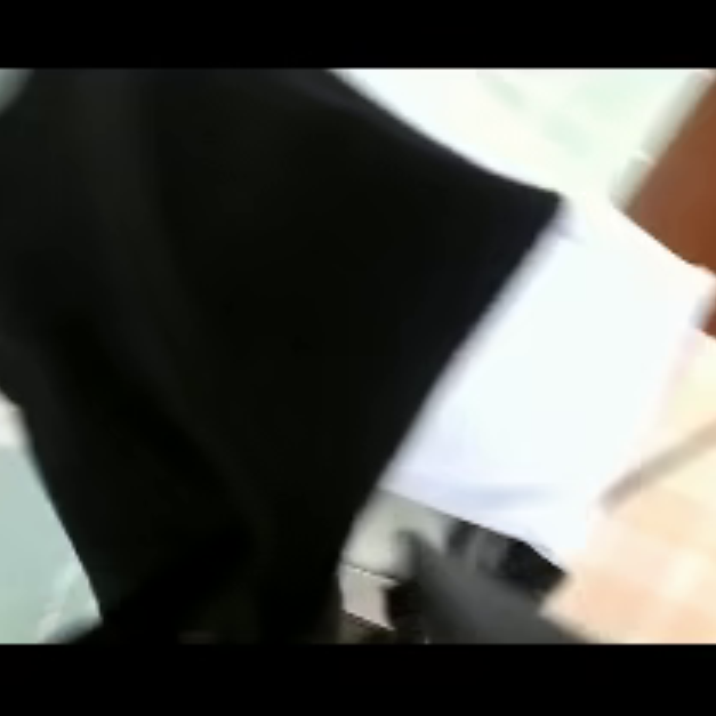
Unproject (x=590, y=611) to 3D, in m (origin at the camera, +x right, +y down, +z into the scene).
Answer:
(0.157, 0.171, 0.531)

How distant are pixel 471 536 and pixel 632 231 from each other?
210 millimetres

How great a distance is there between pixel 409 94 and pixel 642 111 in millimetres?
138

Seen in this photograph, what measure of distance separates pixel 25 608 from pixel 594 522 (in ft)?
1.199

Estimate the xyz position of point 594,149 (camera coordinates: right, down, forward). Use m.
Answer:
(0.137, -0.121, 0.472)

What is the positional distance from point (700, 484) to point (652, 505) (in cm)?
3.4

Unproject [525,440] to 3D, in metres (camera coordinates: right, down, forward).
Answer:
(0.103, 0.051, 0.486)

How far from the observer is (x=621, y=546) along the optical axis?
0.527m

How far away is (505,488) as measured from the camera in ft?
1.601

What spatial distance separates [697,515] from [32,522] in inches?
16.83

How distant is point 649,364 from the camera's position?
498mm

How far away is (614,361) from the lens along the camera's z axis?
1.619 feet

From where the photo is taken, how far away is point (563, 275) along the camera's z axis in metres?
0.479

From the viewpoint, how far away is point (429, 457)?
472 millimetres

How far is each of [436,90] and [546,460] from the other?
229 millimetres

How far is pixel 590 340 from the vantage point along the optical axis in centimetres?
48.8

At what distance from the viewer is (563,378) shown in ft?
1.601

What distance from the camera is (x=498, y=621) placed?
139 millimetres
